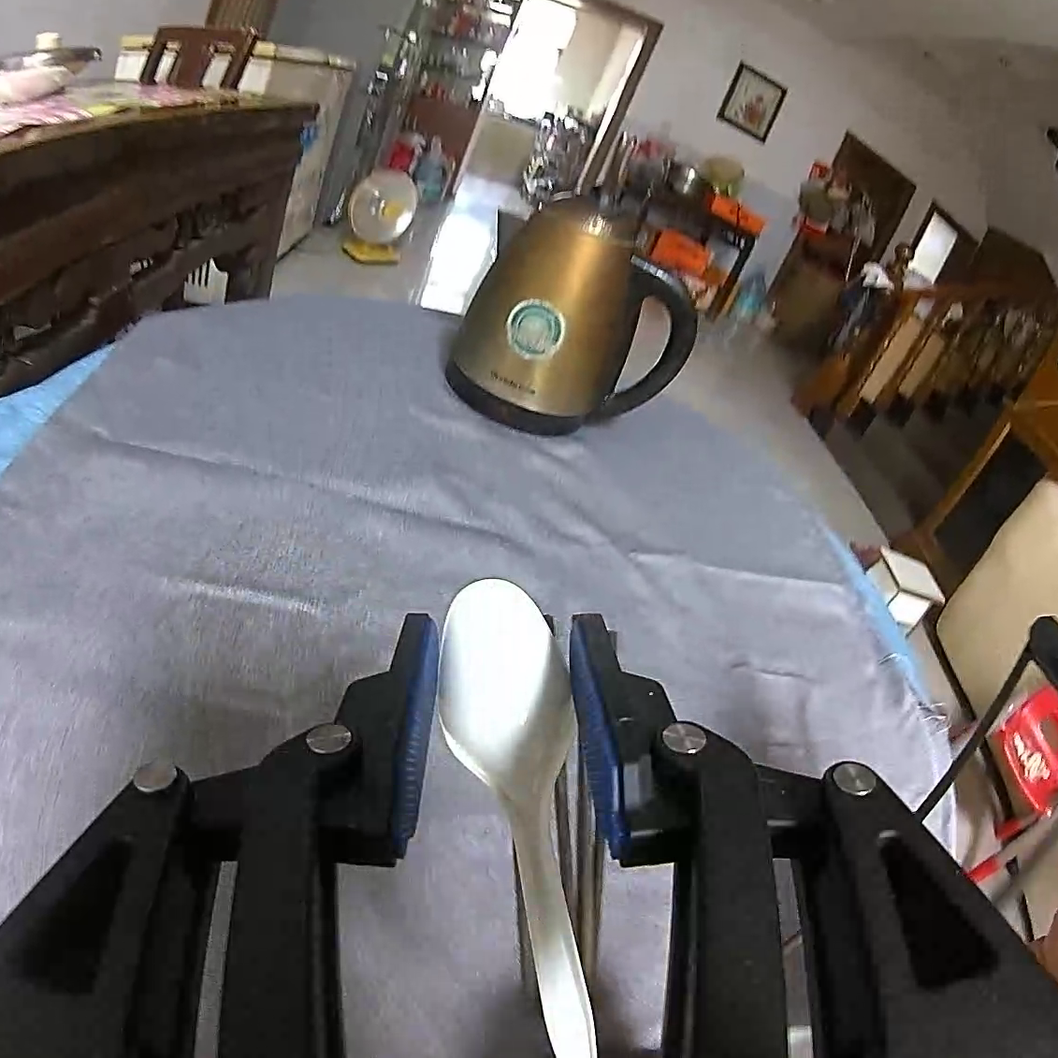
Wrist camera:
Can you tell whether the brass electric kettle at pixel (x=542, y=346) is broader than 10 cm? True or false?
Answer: true
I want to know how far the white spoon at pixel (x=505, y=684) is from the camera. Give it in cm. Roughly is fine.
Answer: 12 cm
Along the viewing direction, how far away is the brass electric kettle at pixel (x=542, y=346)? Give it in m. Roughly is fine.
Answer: 0.50 m
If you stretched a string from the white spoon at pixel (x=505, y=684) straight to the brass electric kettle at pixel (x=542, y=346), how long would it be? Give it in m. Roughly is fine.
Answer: 0.41 m
